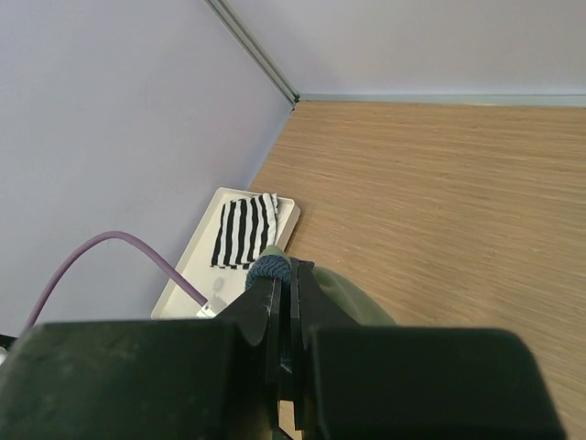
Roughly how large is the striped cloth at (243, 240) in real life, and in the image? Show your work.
Physical size ≈ 16.9 cm
Endpoints: (242, 268), (247, 198)
Apparent size = √((247 - 242)² + (268 - 198)²) = 70 px
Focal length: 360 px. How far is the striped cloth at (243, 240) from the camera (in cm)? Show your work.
Distance = focal length × physical size / apparent size = 360 × 16.9 / 70 = 86.9 cm
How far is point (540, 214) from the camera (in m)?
0.543
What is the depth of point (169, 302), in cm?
90.4
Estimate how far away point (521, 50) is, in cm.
58.3
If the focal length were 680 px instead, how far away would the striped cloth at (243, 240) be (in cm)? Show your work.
Distance = focal length × physical size / apparent size = 680 × 16.9 / 70 = 164.2 cm
